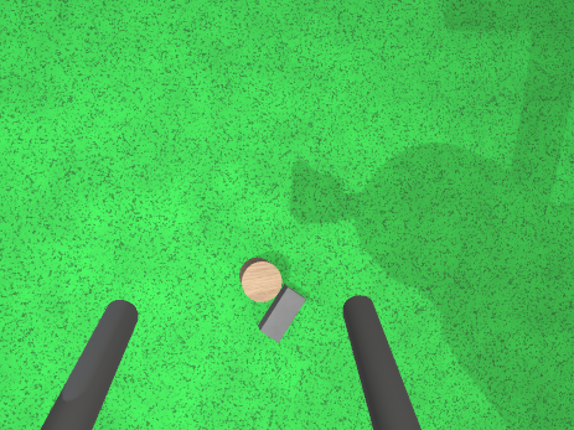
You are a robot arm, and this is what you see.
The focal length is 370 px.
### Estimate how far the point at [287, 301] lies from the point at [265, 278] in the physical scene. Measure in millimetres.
53

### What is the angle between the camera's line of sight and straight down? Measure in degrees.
10

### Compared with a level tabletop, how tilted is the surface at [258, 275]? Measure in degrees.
0

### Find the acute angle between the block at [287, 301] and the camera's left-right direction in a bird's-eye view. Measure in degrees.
56

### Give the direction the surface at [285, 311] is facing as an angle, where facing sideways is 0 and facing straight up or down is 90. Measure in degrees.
90

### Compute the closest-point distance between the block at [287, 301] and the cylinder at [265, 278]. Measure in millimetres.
13

